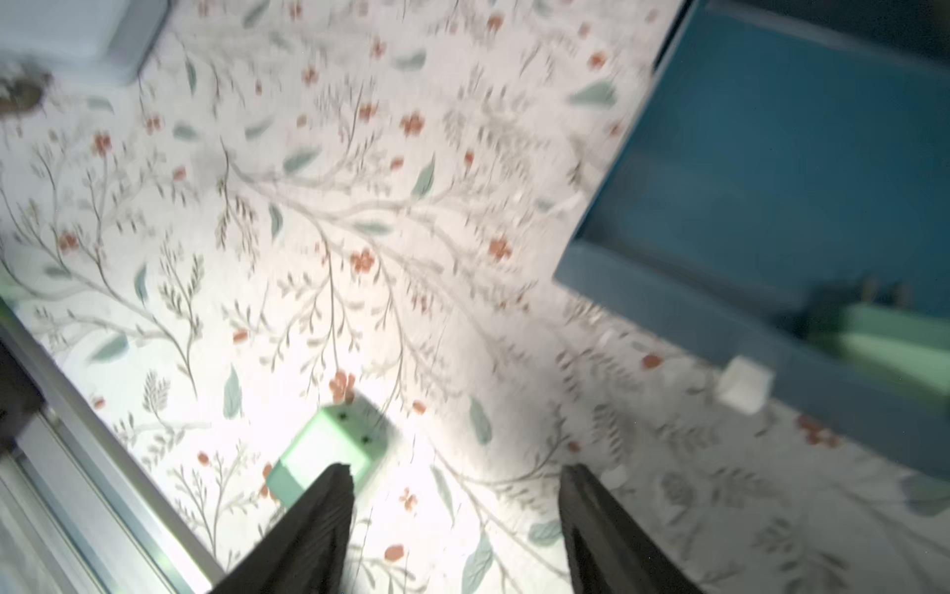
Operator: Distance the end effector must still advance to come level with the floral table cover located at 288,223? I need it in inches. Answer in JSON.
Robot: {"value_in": 6.4}
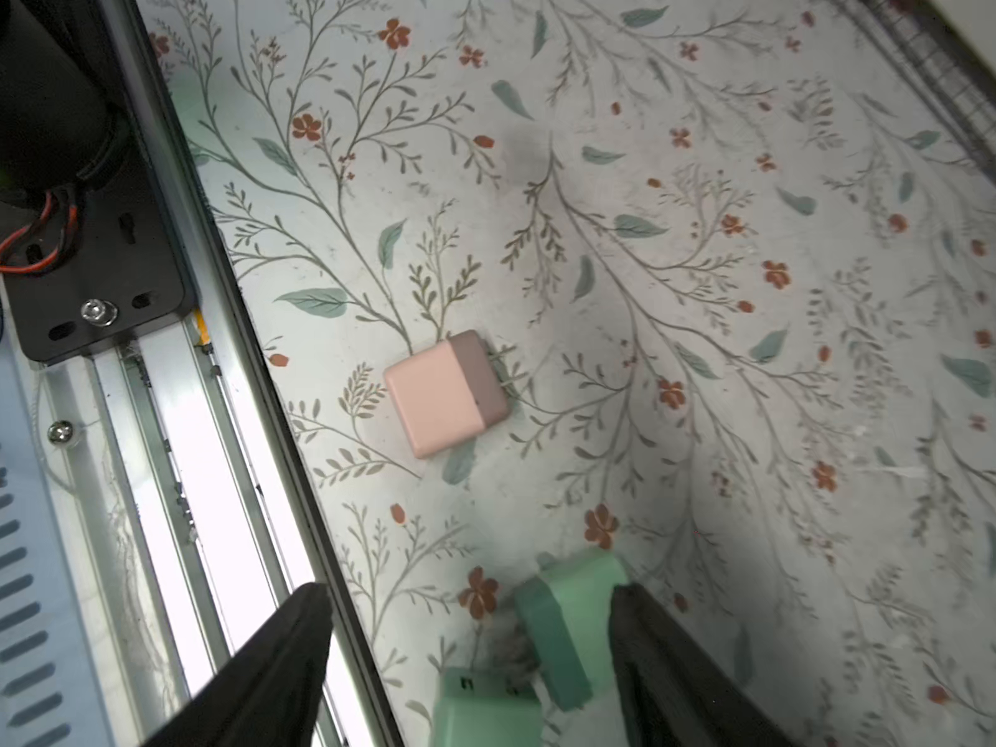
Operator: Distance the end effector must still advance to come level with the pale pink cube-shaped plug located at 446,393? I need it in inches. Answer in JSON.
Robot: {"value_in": 3.7}
